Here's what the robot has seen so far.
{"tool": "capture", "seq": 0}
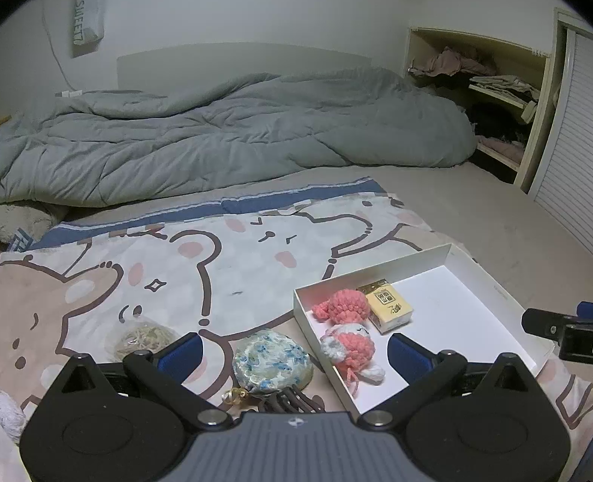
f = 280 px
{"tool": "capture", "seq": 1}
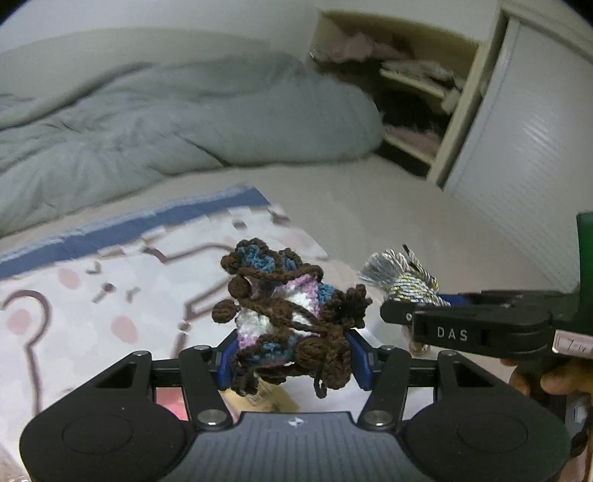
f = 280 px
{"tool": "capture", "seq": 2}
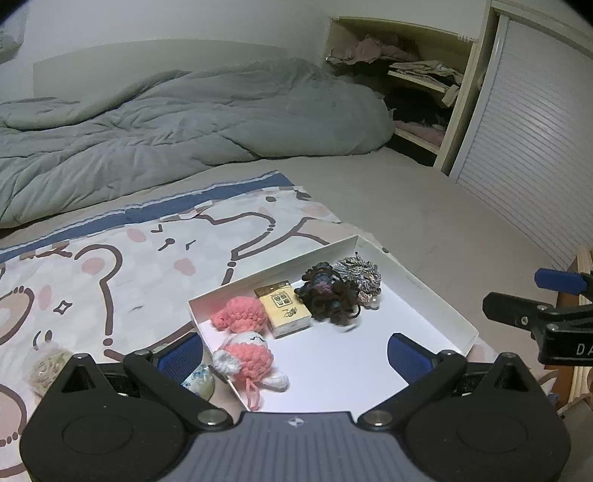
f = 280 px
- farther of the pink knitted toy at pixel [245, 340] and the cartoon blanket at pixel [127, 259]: cartoon blanket
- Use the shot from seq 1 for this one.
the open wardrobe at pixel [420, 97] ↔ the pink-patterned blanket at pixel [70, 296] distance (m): 1.39
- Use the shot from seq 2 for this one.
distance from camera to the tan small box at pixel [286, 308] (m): 0.36
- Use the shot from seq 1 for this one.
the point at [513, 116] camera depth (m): 0.67
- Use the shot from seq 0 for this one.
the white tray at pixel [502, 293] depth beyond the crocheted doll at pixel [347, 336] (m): 0.07
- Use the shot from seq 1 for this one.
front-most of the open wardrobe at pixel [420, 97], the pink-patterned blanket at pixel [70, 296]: pink-patterned blanket
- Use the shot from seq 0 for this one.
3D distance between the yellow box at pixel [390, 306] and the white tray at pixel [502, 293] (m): 0.21
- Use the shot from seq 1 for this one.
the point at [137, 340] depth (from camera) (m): 0.27
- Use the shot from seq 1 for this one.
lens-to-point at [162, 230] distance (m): 0.42
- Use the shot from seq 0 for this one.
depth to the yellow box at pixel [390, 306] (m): 0.36
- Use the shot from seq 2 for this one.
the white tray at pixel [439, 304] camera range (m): 0.38
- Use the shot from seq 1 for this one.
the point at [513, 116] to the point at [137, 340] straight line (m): 1.14
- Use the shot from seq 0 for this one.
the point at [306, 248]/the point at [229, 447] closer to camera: point at [229, 447]
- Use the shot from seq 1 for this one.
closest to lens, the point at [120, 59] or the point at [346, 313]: point at [346, 313]
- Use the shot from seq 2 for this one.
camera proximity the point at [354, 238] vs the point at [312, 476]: point at [312, 476]
